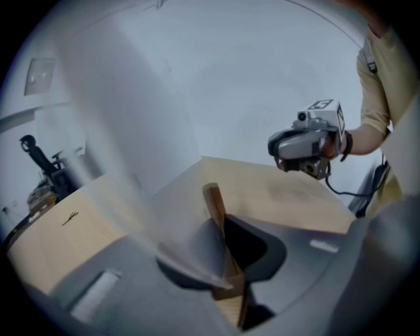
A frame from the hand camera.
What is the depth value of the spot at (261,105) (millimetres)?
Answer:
429 millimetres or so.
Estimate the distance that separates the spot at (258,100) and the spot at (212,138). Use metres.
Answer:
It's about 0.31 metres.
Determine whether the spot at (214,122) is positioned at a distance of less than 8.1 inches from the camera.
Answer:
no
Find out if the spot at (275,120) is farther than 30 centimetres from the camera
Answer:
yes
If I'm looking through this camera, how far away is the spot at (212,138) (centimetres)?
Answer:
Approximately 54 centimetres.
